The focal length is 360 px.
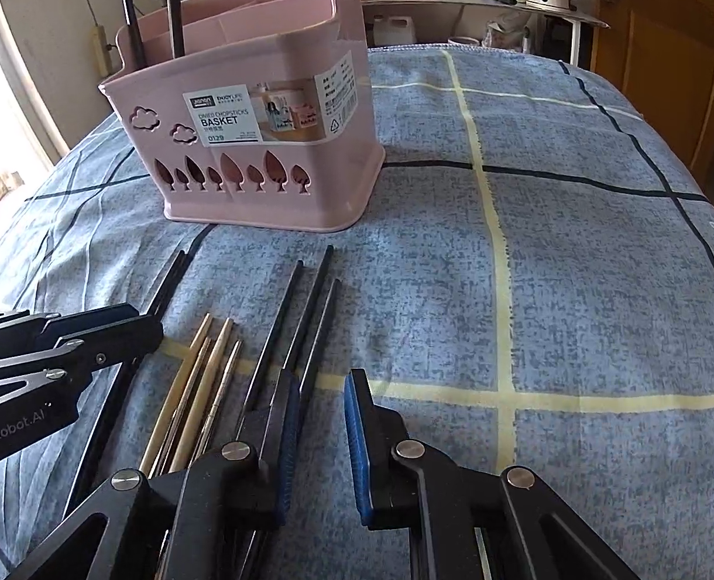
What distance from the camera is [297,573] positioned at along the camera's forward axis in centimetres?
9.3

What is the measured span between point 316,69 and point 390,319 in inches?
4.40

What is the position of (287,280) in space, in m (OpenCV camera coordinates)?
(-0.034, -0.005, 0.174)

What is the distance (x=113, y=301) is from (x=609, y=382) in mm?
258

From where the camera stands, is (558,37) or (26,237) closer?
(26,237)

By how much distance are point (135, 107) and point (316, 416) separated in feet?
0.618

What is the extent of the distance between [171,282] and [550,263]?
20.3 cm

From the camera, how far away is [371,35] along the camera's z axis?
3.773 ft

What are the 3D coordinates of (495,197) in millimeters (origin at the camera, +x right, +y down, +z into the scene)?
(82, -54, 196)

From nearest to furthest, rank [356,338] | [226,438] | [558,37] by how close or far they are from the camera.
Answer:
[226,438], [356,338], [558,37]

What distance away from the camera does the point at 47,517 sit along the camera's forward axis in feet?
0.319

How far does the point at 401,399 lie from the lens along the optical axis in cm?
13.0

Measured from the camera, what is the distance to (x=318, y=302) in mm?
164

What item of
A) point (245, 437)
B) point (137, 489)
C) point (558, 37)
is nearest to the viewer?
point (137, 489)

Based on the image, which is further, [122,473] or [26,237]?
[26,237]

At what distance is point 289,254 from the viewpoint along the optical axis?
0.605 ft

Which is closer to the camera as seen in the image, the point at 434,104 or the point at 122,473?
the point at 122,473

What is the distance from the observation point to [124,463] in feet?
0.390

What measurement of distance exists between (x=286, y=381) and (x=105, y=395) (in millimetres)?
110

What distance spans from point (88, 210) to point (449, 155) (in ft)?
0.992

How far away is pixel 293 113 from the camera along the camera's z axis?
14.5cm

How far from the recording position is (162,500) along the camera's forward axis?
60 millimetres

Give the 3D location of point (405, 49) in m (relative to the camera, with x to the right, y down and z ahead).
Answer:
(0.073, -0.319, 0.401)
